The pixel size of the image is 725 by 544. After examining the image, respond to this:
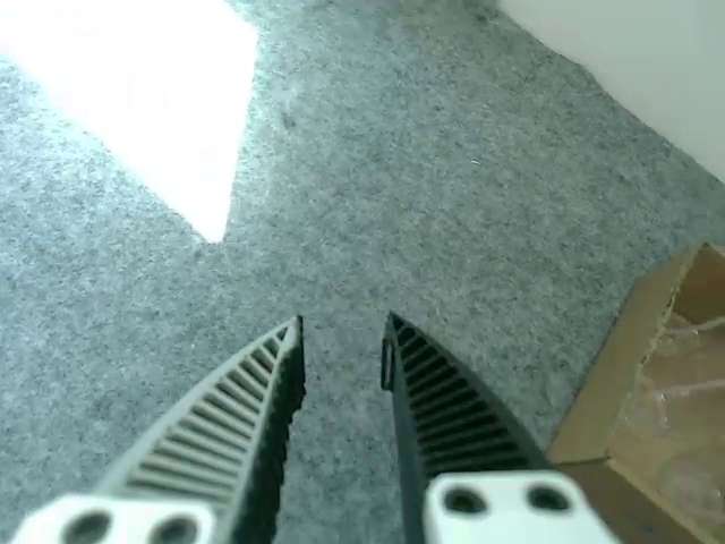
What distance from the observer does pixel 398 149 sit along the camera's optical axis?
0.346m

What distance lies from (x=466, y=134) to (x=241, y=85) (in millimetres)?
157

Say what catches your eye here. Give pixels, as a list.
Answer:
- box [634, 353]

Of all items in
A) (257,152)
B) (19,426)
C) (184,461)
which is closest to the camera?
(184,461)

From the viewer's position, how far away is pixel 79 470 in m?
0.231

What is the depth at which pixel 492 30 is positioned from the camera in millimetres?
413

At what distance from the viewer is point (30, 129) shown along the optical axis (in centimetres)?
28.8

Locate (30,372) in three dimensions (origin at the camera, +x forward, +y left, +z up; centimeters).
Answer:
(23.9, 15.5, -4.4)

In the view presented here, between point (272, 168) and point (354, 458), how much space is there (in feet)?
0.584

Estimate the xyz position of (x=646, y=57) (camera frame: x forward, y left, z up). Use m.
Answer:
(0.406, -0.226, 0.175)

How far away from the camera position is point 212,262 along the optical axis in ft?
0.936

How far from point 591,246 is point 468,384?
29.3 cm

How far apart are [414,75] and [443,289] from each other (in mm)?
166

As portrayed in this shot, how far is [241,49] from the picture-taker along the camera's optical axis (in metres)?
0.346

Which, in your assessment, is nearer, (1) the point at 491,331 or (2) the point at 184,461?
(2) the point at 184,461

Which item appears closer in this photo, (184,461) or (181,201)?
(184,461)

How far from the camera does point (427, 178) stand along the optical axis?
343 millimetres

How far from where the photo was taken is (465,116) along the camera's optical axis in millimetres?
369
